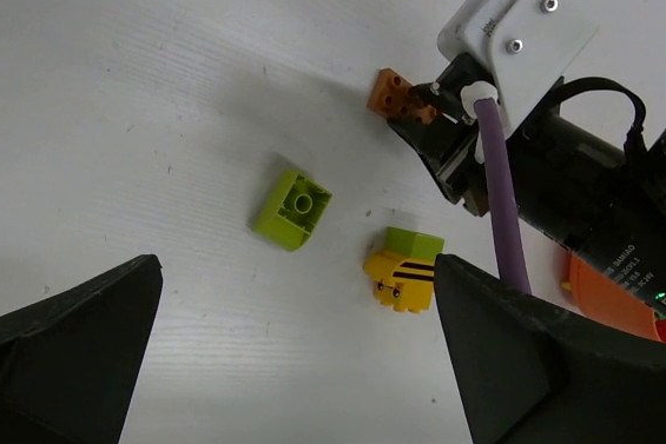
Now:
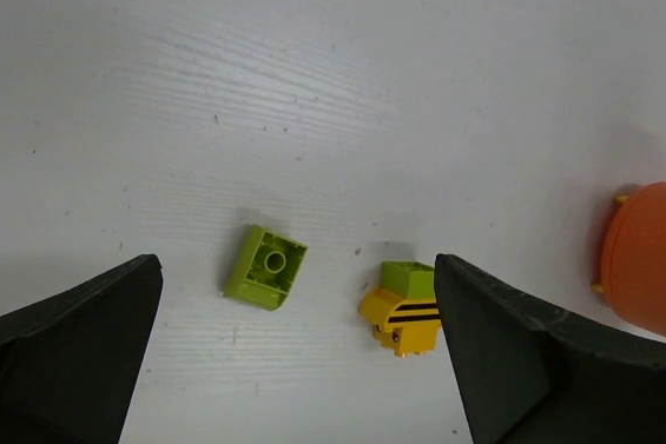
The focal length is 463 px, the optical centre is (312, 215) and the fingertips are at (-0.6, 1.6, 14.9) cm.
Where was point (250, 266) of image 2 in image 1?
[282, 203]
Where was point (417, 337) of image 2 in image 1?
[415, 296]
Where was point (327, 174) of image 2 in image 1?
[350, 138]
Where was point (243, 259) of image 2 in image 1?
[274, 198]
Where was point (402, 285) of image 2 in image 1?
[406, 245]
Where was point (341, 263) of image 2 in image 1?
[353, 220]
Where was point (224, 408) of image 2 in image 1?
[237, 340]
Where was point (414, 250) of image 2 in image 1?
[416, 221]
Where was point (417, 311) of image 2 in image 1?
[418, 270]
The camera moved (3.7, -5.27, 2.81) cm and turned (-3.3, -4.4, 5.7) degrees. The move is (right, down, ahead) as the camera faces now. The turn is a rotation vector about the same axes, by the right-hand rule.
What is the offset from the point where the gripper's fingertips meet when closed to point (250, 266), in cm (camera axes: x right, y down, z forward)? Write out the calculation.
Same point in image 1: (282, 203)
Lens distortion: small
Corrected for the turn = (282, 203) rotated by (3.3, 4.4, -5.7) degrees = (315, 178)
Shift in y = 178 − 266 = -88 px
Pixels from centre = 178 − 215 = -37 px
Depth = (focal length × move down − pixels from centre × move ahead) / shift = (463 × (-5.27) − (-37) × 2.81) / (-88) = (-2440.01 − (-103.97)) / (-88) = -2336.04 / (-88) = 26.5 cm
Right of the camera = (x − centre x) × depth / focal length = (250 − 312) × 26.5 / 463 = -3.5 cm
Down from the camera = (y − centre y) × depth / focal length = (266 − 215) × 26.5 / 463 = 2.9 cm
Offset = (right, down, depth) − fingertips = (-3.5, 2.9, 26.5) − (-0.6, 1.6, 14.9) = (-2.9, 1.3, 11.6) cm
If I closed now, would that point be between the fingertips? no
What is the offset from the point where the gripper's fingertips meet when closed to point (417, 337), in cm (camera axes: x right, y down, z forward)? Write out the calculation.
Same point in image 1: (415, 296)
Lens distortion: small
Corrected for the turn = (415, 296) rotated by (3.3, 4.4, -5.7) degrees = (458, 258)
Shift in y = 258 − 337 = -79 px
Pixels from centre = 258 − 215 = 43 px
Depth = (focal length × move down − pixels from centre × move ahead) / shift = (463 × (-5.27) − 43 × 2.81) / (-79) = (-2440.01 − 120.83) / (-79) = -2560.84 / (-79) = 32.4 cm
Right of the camera = (x − centre x) × depth / focal length = (417 − 312) × 32.4 / 463 = 7.3 cm
Down from the camera = (y − centre y) × depth / focal length = (337 − 215) × 32.4 / 463 = 8.5 cm
Offset = (right, down, depth) − fingertips = (7.3, 8.5, 32.4) − (-0.6, 1.6, 14.9) = (7.9, 6.9, 17.5) cm
If I closed now, would that point be between the fingertips? no
